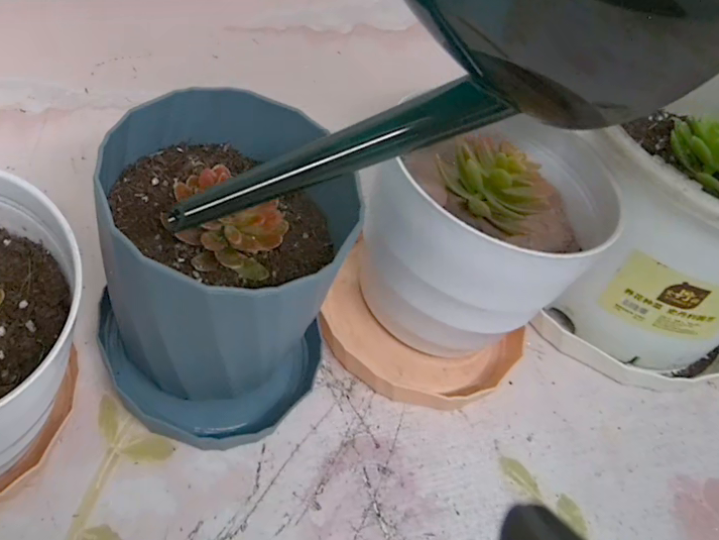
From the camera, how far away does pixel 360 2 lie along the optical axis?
0.71 meters

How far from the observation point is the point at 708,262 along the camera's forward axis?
0.43 meters

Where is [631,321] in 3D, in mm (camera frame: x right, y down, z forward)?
(154, 24, 474)

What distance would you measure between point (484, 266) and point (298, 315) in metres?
0.10

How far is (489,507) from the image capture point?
423 mm

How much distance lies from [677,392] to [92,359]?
1.208ft

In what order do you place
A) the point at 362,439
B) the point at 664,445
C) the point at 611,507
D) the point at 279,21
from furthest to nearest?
the point at 279,21
the point at 664,445
the point at 611,507
the point at 362,439

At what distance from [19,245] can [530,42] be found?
242 millimetres

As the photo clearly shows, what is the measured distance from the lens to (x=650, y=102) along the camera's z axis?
11.49 inches

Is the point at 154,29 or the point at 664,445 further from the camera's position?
the point at 154,29

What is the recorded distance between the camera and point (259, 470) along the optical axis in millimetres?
389

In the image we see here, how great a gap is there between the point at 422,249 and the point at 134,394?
17.5cm

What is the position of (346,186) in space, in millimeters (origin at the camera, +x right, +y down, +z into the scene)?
(-9, -42, 368)

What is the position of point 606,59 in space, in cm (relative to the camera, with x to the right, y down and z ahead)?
(8.3, -7.1, 26.3)

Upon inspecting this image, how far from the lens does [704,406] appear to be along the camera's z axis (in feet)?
1.68

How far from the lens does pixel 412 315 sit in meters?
0.43

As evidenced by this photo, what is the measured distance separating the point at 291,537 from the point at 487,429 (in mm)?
138

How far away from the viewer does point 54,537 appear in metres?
0.33

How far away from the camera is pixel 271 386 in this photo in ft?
1.32

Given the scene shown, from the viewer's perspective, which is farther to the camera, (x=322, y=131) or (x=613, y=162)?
(x=613, y=162)

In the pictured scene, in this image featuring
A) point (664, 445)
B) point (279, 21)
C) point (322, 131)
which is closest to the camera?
point (322, 131)

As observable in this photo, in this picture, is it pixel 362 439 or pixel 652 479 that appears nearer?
pixel 362 439

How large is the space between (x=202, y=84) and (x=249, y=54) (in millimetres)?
66
